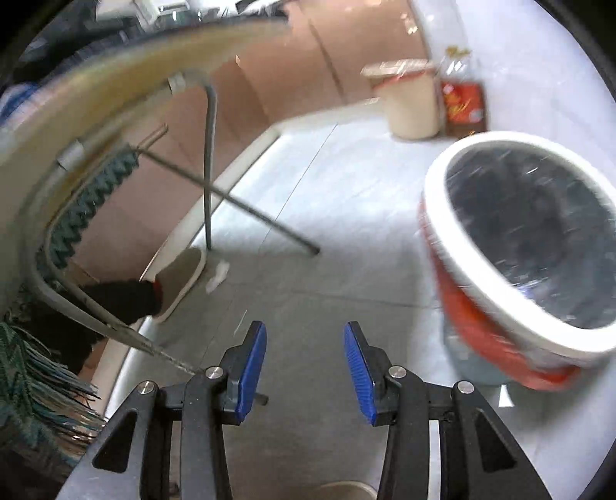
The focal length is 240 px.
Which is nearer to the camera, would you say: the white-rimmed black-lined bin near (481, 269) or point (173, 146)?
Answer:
The white-rimmed black-lined bin near (481, 269)
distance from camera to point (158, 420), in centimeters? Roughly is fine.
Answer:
~5 centimeters
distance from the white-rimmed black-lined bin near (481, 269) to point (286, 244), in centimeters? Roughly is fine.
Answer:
~53 centimeters
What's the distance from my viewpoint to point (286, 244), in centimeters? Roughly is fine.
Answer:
~61 centimeters
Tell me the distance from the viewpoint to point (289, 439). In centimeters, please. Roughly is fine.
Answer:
~32 centimeters
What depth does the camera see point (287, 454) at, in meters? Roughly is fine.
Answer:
~0.31 meters
